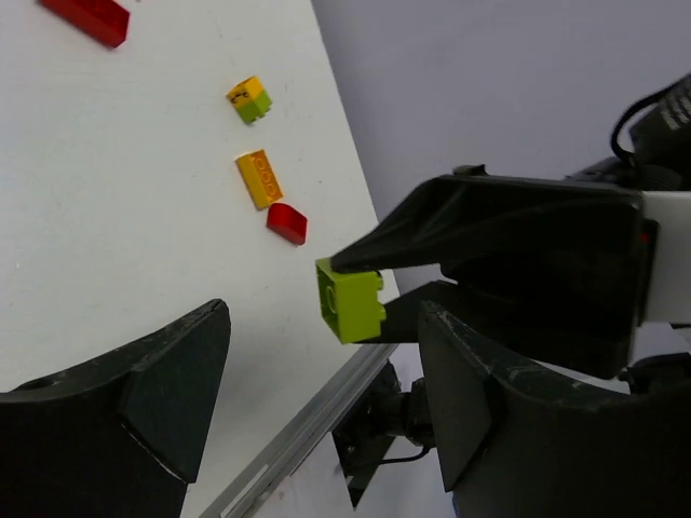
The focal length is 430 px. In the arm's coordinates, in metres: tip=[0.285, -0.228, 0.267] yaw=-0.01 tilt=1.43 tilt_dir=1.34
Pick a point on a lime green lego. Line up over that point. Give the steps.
Lime green lego: pixel (353, 313)
Going straight down, the gripper lands at: (4, 373)
Offset right in the image ≈ 0.038 m
Offset up in the image ≈ 0.010 m
Image right, in the arm's axes = (cos(yaw), sin(yaw)) = (cos(-0.01), sin(-0.01)) = (1.000, -0.010)
Image up, in the arm's axes = (-sin(yaw), cos(yaw)) = (0.010, 1.000)
Move = offset right × image right + offset up × image up = 0.038 × (1.000, -0.010) + 0.010 × (0.010, 1.000) = (0.038, 0.010) m
Target = tip + move = (0.285, -0.228) + (0.038, 0.010) = (0.323, -0.218) m
Length of the move = √(0.038² + 0.010²) = 0.039 m
Already lined up (within 0.02 m)? 0.039 ≥ 0.02, so no
